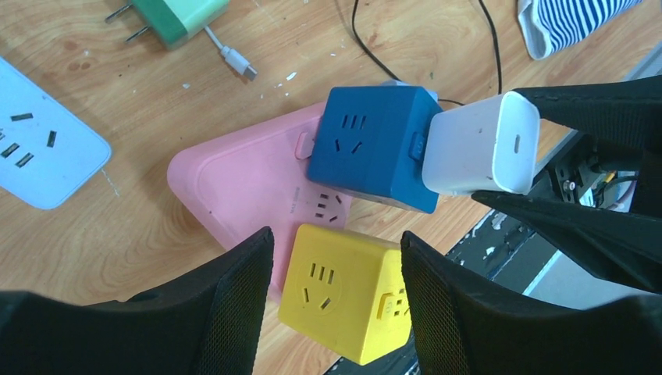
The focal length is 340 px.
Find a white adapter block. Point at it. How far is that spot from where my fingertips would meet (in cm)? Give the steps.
Where the fingertips would meet: pixel (335, 233), depth ≈ 14.9 cm
White adapter block: pixel (481, 150), depth ≈ 13.8 cm
Forward = object depth - fingertip depth = 13.8 - 14.9 = -1.1 cm
Right of the fingertips ≈ 6.0 cm
Down from the fingertips ≈ -3.5 cm
Total distance = √(forward² + right² + down²) = √((-1.1)² + 6.0² + (-3.5)²) = 7.0 cm
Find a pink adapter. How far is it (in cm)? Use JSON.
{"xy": [240, 183], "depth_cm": 17.2}
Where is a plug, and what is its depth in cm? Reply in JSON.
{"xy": [176, 19], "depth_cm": 17.6}
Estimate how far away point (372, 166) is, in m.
0.166
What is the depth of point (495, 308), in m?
0.063
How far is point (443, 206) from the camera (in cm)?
32.0
